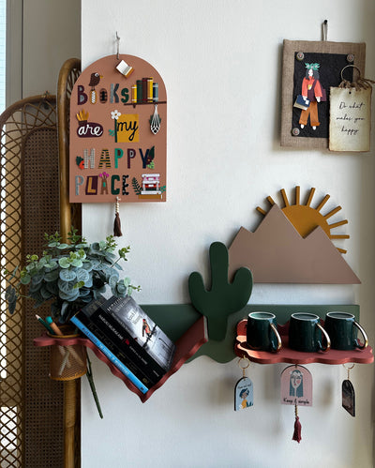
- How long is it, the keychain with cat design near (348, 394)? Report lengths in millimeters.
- 112mm
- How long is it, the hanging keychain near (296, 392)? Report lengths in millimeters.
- 177mm
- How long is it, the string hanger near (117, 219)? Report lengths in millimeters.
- 89mm
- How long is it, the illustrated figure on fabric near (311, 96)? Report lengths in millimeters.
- 150mm
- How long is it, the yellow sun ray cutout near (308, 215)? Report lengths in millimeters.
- 209mm
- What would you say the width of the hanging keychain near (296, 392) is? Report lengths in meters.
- 0.070m
